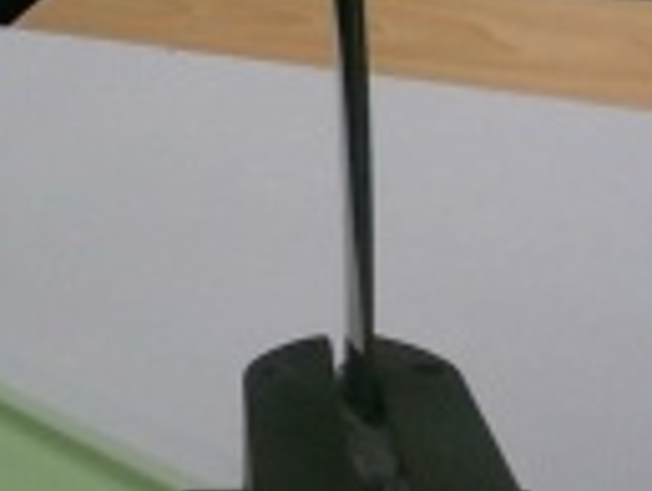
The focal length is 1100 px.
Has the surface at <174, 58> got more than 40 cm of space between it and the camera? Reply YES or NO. YES
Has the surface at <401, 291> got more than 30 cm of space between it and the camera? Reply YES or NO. YES
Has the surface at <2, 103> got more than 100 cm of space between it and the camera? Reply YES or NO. NO
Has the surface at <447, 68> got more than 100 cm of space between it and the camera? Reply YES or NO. NO
